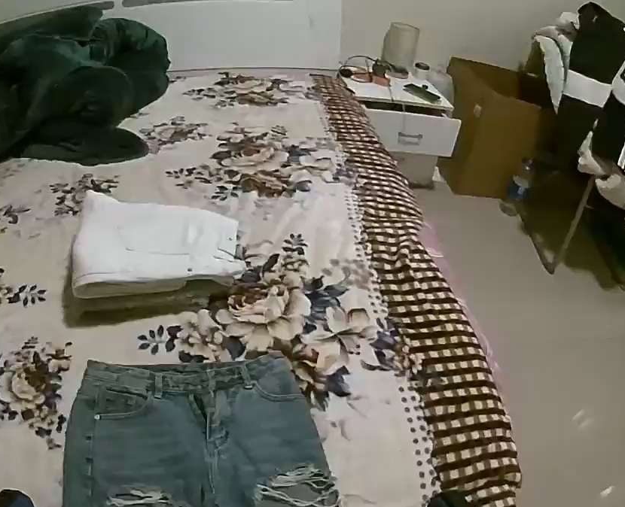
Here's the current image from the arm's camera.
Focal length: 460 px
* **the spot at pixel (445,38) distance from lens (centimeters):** 210.0
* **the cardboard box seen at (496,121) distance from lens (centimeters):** 197.0
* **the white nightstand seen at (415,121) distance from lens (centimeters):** 190.2
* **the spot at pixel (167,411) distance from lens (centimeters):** 70.7
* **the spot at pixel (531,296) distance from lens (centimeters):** 184.1
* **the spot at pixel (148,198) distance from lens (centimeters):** 114.9
